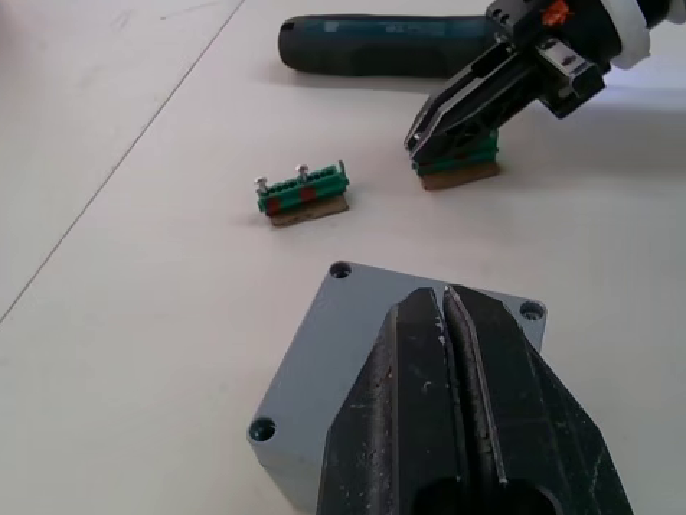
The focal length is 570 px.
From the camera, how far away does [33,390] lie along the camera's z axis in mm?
260

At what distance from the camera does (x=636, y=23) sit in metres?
0.258

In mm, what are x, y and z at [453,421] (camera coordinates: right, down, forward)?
(12, 18, 63)

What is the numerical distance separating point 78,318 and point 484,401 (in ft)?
0.863

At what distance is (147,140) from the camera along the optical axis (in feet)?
1.226

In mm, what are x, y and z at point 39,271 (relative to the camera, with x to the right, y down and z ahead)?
(-159, 7, 310)

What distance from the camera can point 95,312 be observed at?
0.931 ft

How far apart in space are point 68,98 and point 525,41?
0.324m

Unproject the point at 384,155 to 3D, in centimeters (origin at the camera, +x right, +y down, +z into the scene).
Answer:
(2.4, -5.9, 32.9)

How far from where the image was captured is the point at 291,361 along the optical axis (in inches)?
7.08

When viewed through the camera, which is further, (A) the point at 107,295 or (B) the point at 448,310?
(A) the point at 107,295

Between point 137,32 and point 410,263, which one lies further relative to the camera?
point 137,32

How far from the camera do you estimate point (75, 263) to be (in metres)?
0.309

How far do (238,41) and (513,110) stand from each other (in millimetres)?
248

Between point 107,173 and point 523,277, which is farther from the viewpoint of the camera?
point 107,173

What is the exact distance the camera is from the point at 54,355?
27.0 centimetres

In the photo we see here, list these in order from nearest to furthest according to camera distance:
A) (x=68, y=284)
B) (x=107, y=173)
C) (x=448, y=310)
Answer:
1. (x=448, y=310)
2. (x=68, y=284)
3. (x=107, y=173)

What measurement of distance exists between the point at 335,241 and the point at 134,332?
10.4cm

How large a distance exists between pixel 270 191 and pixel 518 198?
5.09 inches

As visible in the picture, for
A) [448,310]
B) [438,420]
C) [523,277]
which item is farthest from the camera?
[523,277]

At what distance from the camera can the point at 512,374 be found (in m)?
0.067

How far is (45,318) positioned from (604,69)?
304mm

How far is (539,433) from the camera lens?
60 millimetres
